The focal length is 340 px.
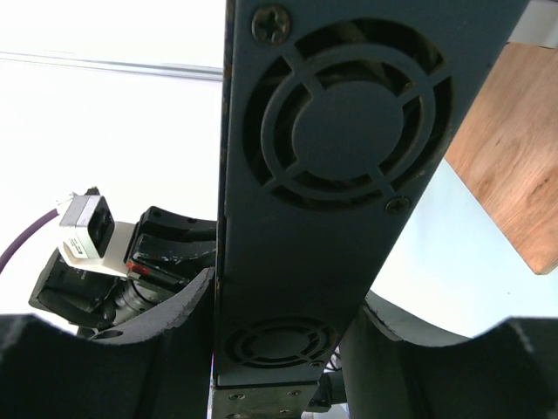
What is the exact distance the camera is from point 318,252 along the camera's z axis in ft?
0.263

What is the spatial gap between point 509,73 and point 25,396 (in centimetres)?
43.7

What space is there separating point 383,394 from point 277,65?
6.5 centimetres

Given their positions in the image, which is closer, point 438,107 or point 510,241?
point 438,107

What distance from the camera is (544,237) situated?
30.7 centimetres

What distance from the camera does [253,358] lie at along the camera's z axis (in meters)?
0.116

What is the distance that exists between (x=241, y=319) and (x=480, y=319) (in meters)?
0.386

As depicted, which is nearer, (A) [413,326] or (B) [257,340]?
(A) [413,326]

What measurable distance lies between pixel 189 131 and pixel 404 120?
94.0cm

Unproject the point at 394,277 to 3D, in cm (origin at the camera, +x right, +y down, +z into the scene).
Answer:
(18.9, 11.0, 57.6)

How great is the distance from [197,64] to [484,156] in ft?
2.590

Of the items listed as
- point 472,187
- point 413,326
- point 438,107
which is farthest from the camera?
point 472,187

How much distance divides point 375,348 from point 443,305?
0.435m

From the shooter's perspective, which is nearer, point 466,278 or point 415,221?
point 466,278

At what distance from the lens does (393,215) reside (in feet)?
0.245

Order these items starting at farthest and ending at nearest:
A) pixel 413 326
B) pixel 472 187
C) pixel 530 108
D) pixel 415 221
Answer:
pixel 415 221 → pixel 472 187 → pixel 530 108 → pixel 413 326

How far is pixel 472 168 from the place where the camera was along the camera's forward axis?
0.397 m

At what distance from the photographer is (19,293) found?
79.7 centimetres

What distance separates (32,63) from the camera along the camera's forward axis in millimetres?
842

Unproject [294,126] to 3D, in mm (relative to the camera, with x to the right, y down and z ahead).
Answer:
(2, -14, 56)

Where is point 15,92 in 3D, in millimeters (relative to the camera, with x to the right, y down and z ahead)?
(-663, -294, 834)

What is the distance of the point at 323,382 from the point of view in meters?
0.698

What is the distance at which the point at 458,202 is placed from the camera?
1.412ft
